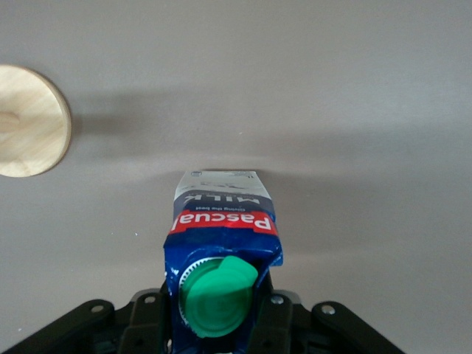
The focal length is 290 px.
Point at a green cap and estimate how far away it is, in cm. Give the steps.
Position in the image: (217, 294)
Edge pixels: (206, 337), (224, 257)
Size in pixels = √((224 - 206)² + (337 - 257)²) = 82 px
Actual size ≈ 3.6 cm
Depth = focal length · actual size / size in pixels = 290 · 3.6 / 82 = 12.7 cm
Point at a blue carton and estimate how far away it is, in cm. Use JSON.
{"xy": [220, 243], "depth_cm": 12.0}
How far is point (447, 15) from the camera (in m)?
0.309
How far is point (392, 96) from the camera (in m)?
0.323
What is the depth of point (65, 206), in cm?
34.5
